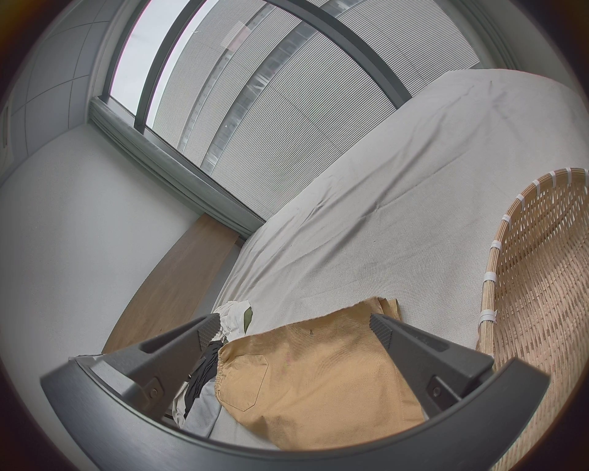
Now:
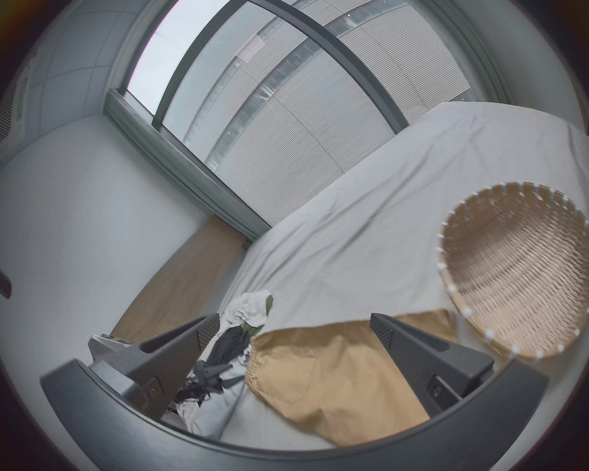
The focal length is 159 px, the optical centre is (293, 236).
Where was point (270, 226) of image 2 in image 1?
[264, 221]
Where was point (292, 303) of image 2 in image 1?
[269, 323]
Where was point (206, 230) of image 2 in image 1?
[196, 230]
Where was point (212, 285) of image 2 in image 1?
[203, 288]
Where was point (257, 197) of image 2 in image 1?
[248, 191]
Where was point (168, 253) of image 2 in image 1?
[158, 257]
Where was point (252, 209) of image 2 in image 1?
[243, 204]
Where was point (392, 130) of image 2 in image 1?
[393, 105]
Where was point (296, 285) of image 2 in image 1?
[276, 299]
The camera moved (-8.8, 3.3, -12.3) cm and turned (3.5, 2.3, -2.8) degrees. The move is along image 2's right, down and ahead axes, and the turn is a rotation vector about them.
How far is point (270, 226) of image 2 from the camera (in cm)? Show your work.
Same point in image 1: (264, 221)
Lens distortion: small
With the camera's turn undone = (264, 221) rotated by (-3.5, -2.3, 2.8) degrees = (258, 229)
Parallax in x = 258 - 270 = -12 px
Pixels from centre = 258 - 293 = -35 px
Depth = (focal length × move right - pixels from centre × move ahead) / parallax = (159 × (-8.8) - (-35) × (-12.3)) / (-12) = (-1399.2 - 430.5) / (-12) = -1829.7 / (-12) = 152.5 cm
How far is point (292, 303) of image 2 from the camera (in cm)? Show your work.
Same point in image 1: (269, 323)
Lens distortion: too large to triangulate
Estimated depth ≈ 49.4 cm
